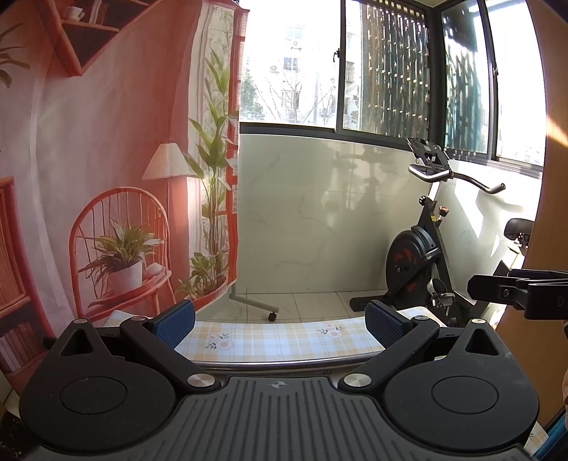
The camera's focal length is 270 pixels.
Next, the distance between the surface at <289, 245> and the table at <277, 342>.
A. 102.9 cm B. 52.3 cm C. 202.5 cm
A

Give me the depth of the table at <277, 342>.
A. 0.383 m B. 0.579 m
B

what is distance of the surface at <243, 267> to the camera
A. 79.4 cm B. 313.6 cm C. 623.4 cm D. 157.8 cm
D

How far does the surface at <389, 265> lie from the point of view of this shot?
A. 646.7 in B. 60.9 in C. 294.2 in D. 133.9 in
B

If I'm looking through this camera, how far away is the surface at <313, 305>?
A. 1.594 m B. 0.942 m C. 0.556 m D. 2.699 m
A

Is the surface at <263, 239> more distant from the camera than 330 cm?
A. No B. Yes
A

